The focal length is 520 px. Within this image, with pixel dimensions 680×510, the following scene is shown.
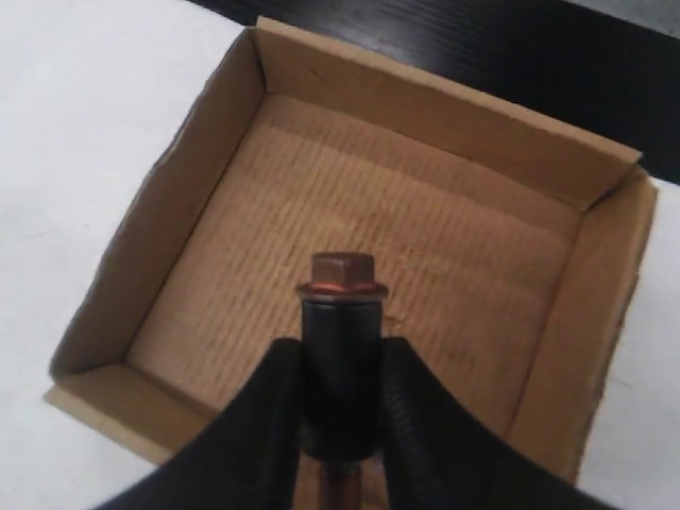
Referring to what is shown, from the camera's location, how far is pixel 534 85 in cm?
24.2

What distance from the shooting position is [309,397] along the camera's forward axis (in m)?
0.108

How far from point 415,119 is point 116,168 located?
136 millimetres

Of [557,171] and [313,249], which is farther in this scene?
[313,249]

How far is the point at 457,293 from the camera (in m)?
0.214

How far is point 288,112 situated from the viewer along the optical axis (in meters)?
0.240

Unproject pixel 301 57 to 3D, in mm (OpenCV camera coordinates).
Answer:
(-16, -70, 211)

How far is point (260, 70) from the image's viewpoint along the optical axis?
0.227 metres

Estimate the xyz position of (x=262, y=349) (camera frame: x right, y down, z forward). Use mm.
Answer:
(-32, 48, 211)

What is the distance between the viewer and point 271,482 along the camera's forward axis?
6.8 centimetres

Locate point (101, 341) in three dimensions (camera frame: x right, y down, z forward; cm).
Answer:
(-9.0, 4.1, 19.6)

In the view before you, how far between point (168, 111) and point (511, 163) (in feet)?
0.512

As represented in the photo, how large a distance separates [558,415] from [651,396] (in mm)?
59

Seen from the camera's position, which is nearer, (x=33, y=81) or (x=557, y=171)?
(x=557, y=171)

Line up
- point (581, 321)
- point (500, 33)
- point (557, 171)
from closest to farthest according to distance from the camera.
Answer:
point (581, 321) → point (557, 171) → point (500, 33)

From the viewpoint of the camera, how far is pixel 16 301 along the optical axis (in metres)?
0.222

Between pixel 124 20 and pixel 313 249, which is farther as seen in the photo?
pixel 124 20

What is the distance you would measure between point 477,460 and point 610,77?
0.226 m

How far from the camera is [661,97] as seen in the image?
0.238 meters

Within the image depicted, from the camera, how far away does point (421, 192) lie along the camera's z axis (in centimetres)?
22.7

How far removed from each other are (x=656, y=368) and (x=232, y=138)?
0.197 metres

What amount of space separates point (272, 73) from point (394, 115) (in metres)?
0.056

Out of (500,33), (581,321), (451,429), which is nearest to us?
(451,429)
